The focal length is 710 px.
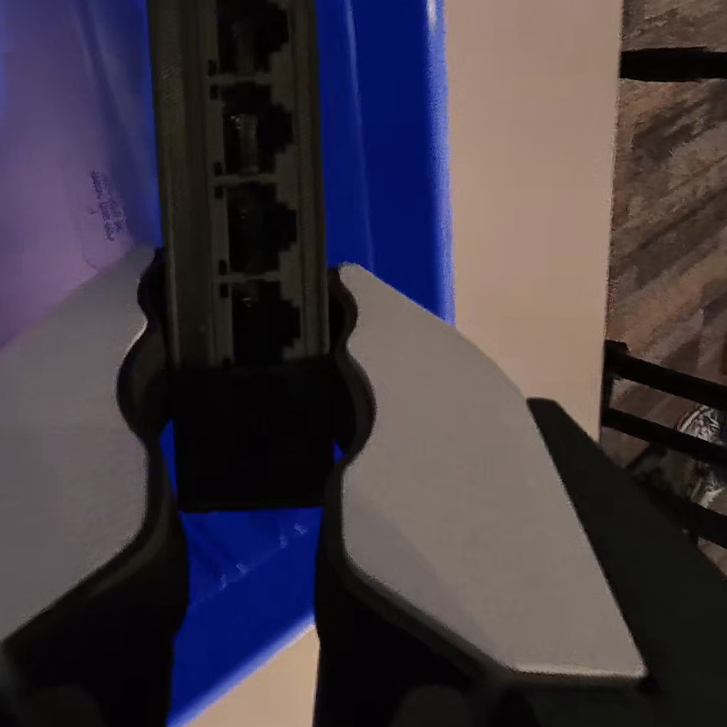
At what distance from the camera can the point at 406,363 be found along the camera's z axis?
10.1 centimetres

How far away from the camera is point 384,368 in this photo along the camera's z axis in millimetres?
100

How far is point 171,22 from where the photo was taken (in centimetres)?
9.3

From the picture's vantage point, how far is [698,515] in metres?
2.31
